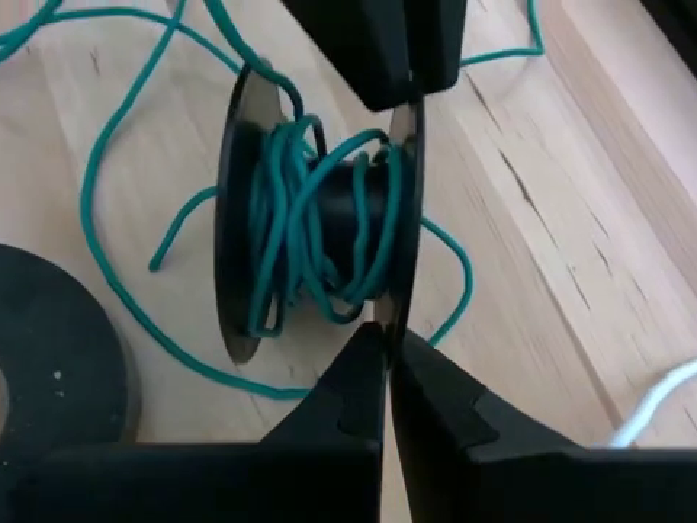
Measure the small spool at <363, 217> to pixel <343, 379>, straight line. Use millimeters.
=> 39 mm.
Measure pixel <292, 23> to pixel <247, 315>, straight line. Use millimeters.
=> 124 mm.
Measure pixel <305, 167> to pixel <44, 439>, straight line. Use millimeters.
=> 81 mm.
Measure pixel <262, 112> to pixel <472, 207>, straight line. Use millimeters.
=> 89 mm.
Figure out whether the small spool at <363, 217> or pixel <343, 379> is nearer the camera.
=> Pixel <343, 379>.
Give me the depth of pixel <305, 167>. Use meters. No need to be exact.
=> 0.10 m.
